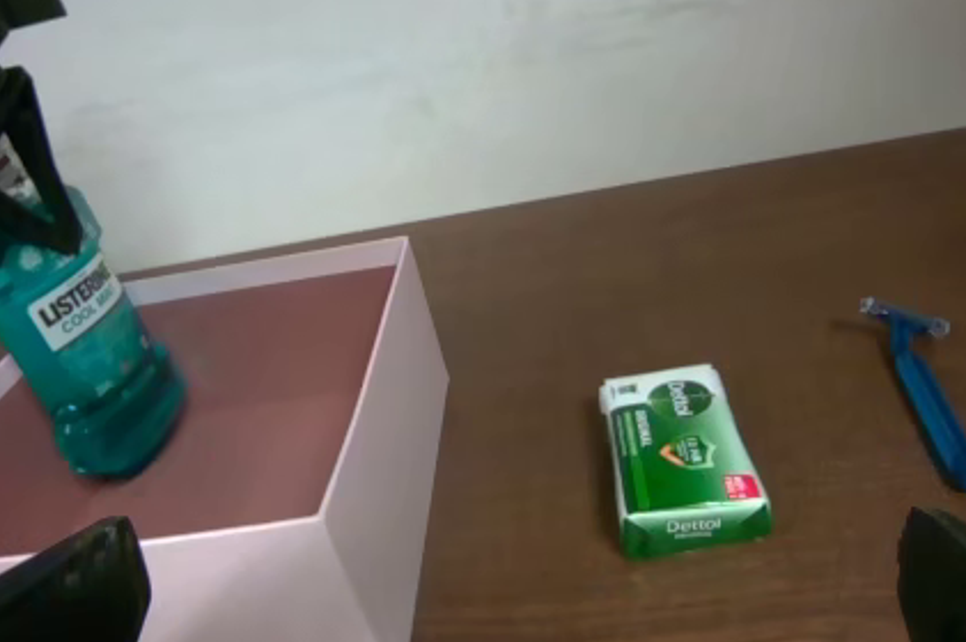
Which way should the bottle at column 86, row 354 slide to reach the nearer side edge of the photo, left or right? Left.
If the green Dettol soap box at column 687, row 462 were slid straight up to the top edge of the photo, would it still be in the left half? No.
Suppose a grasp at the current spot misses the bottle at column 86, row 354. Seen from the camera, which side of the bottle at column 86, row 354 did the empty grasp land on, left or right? Right.
